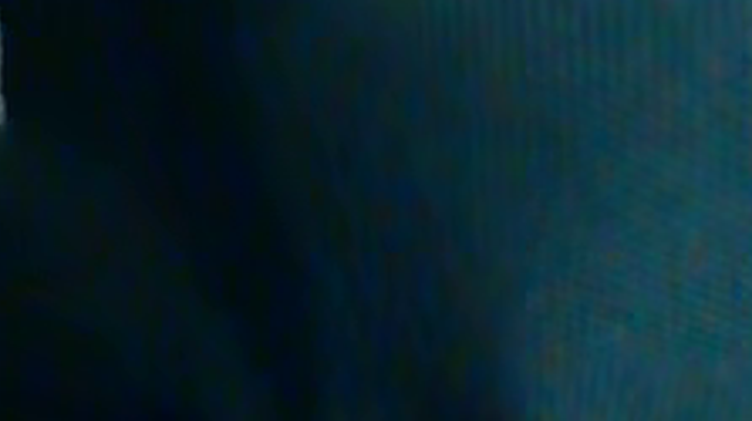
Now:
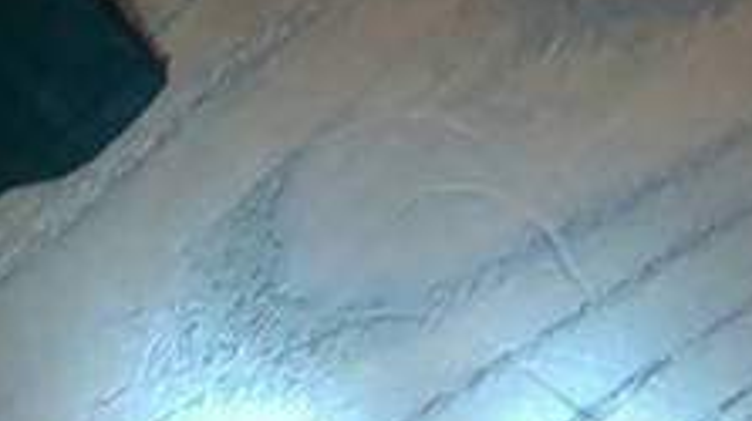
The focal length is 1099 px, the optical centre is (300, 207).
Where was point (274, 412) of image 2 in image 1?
out of view
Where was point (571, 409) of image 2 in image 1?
out of view
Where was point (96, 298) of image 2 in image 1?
out of view
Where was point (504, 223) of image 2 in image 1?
out of view
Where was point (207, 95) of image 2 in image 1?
out of view
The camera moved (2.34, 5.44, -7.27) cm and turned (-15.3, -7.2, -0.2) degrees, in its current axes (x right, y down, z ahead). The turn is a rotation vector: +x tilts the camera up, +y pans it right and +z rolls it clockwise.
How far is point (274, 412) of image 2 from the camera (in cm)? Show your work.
In image 1: out of view, so can't triangulate
Depth ≈ 20.6 cm
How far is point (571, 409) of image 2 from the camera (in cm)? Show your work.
In image 1: out of view, so can't triangulate
Depth ≈ 20.9 cm
